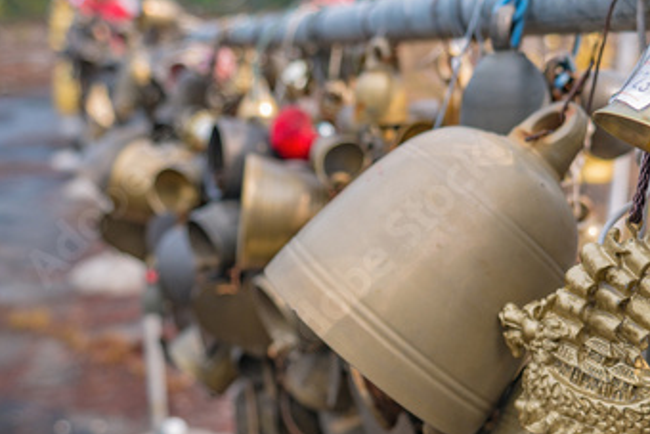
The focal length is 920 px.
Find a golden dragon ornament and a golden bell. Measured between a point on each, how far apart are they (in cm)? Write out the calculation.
Golden dragon ornament: at (608, 354), depth: about 33.4 cm
Golden bell: at (438, 260), depth: about 36.1 cm
Difference in the image plane: about 7.0 cm
Depth difference = 36.1 - 33.4 = 2.7 cm
Distance = sqrt(difference in the image plane^2 + depth difference^2) = sqrt(7.0^2 + 2.7^2) = 7.5 cm
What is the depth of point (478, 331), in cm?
36.9
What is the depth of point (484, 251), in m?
0.365
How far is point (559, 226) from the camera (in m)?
0.387
